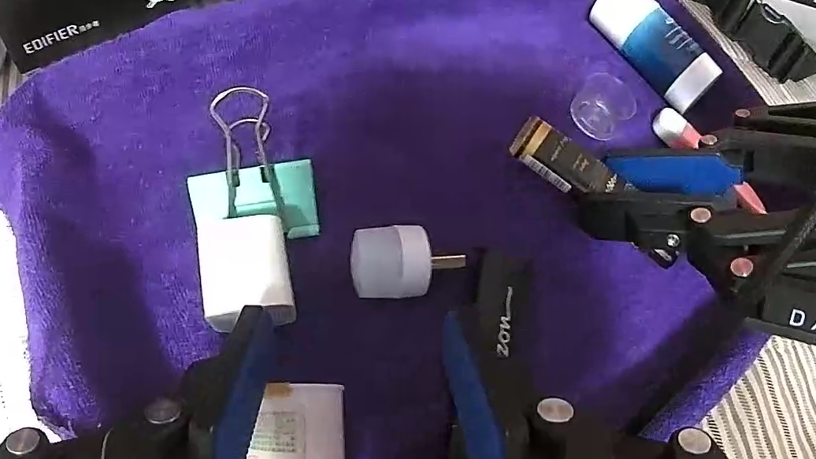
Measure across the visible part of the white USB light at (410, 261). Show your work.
True size ≈ 3.7 cm
Endpoints: (350, 261), (466, 261)
Size in pixels = 466 - 350 = 116 px
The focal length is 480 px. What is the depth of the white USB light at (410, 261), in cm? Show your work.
Distance = focal length · true size / size in pixels = 480 · 3.7 / 116 = 15.3 cm
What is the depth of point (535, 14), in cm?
23.0
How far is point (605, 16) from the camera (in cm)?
21.9
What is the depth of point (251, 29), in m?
0.177
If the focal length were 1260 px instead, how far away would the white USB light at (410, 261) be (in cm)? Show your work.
Distance = focal length · true size / size in pixels = 1260 · 3.7 / 116 = 40.2 cm
